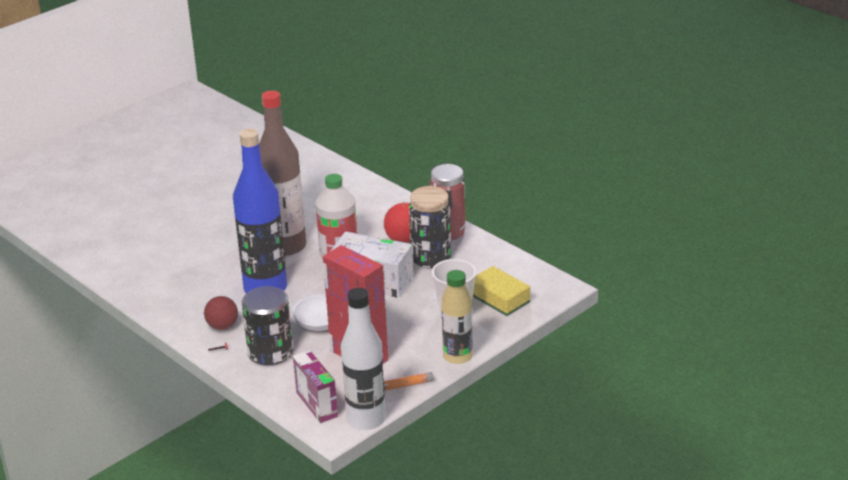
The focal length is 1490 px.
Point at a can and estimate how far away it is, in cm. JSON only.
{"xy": [267, 325], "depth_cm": 233.5}
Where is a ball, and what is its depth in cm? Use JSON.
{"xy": [220, 312], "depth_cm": 243.3}
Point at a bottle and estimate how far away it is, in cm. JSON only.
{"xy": [457, 319], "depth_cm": 232.6}
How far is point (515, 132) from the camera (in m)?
4.782
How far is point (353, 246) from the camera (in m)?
2.539
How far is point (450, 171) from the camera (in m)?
2.622
